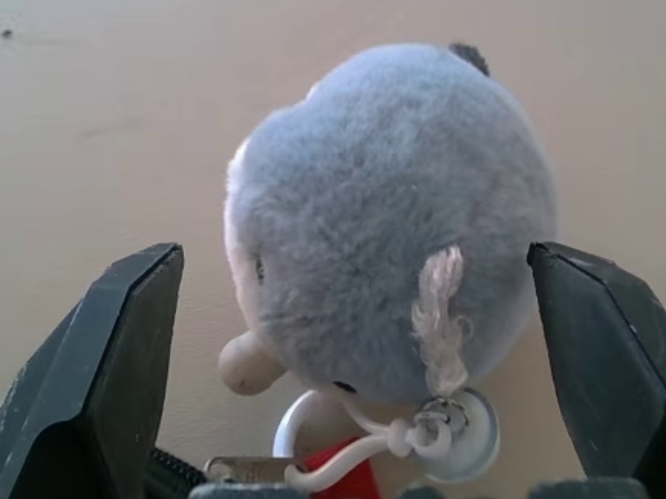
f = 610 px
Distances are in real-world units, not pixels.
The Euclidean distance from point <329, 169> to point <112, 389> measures 0.057 metres.
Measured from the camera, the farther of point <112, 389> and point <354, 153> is point <354, 153>.
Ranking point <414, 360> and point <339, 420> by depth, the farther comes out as point <339, 420>.
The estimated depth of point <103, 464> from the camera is 0.077 metres.
